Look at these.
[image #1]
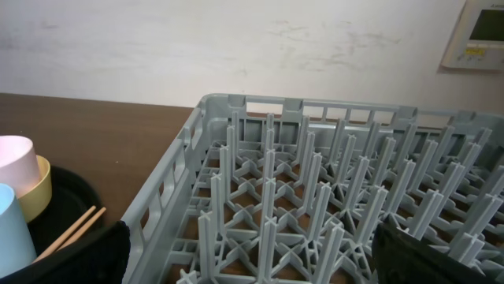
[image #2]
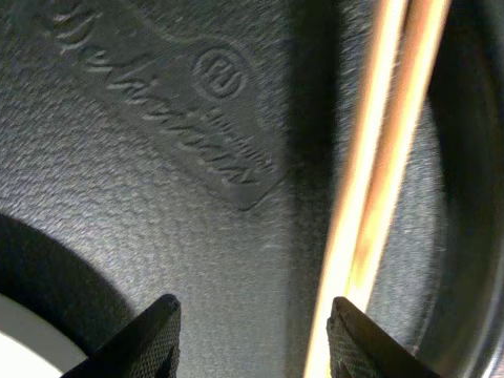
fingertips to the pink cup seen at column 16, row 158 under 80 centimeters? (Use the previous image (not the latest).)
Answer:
yes
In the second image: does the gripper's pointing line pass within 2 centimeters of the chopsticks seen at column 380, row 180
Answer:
no
